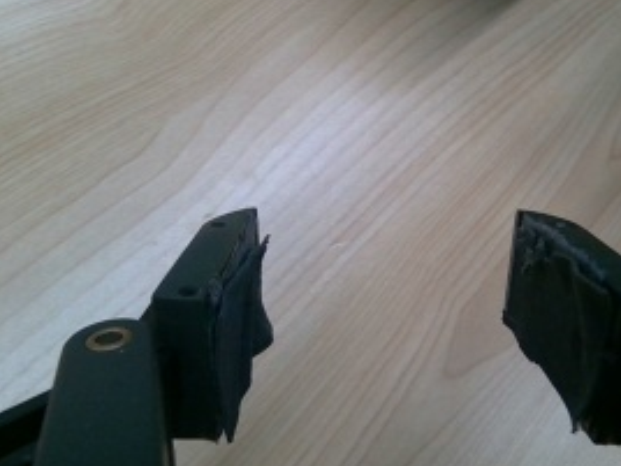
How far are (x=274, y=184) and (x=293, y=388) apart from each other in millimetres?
70

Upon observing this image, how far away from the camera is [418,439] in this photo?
15.8 centimetres

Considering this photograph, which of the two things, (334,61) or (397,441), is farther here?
(334,61)

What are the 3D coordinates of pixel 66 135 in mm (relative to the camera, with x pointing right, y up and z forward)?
(-81, 32, 172)

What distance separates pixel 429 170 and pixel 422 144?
0.037 ft

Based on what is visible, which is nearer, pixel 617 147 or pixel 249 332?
pixel 249 332

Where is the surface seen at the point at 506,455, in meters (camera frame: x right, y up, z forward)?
(0.065, -0.073, 0.161)

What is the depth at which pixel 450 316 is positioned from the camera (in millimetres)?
174

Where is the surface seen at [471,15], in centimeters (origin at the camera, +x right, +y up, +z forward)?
(7.4, 10.0, 22.7)

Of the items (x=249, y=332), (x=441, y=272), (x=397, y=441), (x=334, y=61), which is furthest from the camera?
(x=334, y=61)

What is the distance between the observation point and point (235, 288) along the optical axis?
83mm

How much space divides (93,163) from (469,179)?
137 mm

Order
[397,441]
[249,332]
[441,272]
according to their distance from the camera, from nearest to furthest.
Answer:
[249,332] < [397,441] < [441,272]

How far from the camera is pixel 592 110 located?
222 millimetres

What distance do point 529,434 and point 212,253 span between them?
5.35 inches

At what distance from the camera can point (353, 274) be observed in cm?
17.3

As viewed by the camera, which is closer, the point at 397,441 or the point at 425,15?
the point at 397,441

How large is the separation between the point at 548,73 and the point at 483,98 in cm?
4.0

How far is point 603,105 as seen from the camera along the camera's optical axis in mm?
224

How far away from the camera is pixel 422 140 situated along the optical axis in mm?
198

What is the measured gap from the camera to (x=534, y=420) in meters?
0.167

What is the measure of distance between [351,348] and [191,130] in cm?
9.4

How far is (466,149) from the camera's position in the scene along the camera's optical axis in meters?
0.201
